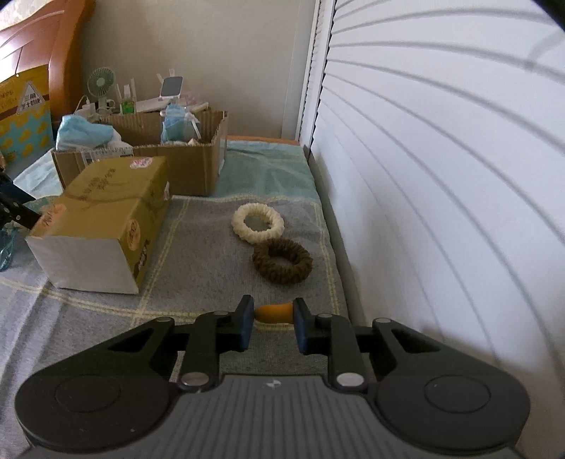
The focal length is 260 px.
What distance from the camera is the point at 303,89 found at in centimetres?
80.3

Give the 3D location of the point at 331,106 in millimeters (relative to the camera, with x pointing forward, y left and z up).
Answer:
(338, -83, 197)

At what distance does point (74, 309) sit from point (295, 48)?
95.5cm

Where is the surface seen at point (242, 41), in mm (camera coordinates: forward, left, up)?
(725, 110, 708)

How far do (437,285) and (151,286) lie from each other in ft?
0.643

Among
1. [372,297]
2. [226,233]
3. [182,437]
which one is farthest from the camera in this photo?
[226,233]

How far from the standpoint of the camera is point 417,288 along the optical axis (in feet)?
0.437

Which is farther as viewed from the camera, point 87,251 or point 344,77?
point 344,77

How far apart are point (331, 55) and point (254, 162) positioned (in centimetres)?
22.1

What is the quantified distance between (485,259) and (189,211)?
0.259 m

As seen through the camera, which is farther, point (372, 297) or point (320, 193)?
point (320, 193)

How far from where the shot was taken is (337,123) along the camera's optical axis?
31.2 centimetres

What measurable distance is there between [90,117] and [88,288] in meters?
0.852

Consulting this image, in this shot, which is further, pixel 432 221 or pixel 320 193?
pixel 320 193

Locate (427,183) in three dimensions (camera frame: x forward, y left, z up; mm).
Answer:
(129, -87, 34)

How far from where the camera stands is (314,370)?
0.153 meters

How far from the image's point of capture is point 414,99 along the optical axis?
0.442 feet

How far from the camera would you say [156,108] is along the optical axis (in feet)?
2.422

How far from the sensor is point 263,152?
402mm

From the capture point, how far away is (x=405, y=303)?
5.64 inches

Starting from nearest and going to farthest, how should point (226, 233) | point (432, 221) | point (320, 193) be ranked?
point (432, 221)
point (226, 233)
point (320, 193)

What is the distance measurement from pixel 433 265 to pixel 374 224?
8.3 centimetres

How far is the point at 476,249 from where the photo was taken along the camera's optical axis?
89 mm
